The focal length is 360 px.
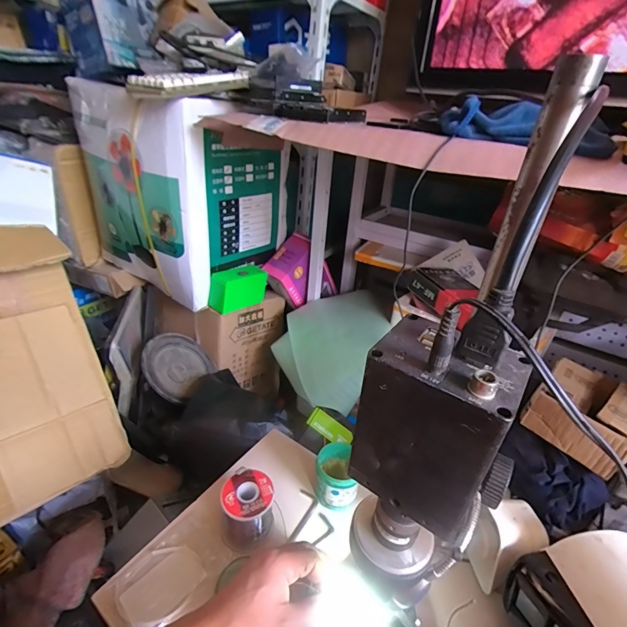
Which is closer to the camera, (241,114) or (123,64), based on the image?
(241,114)

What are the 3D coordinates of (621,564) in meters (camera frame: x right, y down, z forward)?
(0.272, 0.222, 0.319)

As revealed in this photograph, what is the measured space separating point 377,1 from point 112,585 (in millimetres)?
1446

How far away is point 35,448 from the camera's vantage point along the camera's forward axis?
2.010ft

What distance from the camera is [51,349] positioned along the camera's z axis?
684mm

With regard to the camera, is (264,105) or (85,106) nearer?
(264,105)

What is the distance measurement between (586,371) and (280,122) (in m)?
0.930

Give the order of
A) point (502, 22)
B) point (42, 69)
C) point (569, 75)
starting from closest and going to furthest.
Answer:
point (569, 75), point (502, 22), point (42, 69)

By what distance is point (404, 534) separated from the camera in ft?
0.746

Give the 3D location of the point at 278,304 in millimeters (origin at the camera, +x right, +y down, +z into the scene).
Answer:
(-107, -27, 1096)

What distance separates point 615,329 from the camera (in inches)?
42.56

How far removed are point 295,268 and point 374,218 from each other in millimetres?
394

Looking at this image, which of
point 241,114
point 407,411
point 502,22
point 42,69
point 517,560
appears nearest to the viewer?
point 407,411

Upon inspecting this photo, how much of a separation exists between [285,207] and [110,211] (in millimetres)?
473

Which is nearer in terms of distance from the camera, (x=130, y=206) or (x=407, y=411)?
(x=407, y=411)

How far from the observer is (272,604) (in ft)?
1.027

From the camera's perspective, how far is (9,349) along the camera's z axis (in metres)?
0.648

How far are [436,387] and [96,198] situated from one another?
114.6 cm

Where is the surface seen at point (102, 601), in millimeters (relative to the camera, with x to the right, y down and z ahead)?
(-227, 310, 388)

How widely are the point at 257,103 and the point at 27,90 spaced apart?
4.420 ft

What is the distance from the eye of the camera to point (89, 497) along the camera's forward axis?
0.810 m

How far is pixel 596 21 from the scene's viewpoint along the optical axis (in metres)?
0.757

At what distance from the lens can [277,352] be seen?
3.354 feet
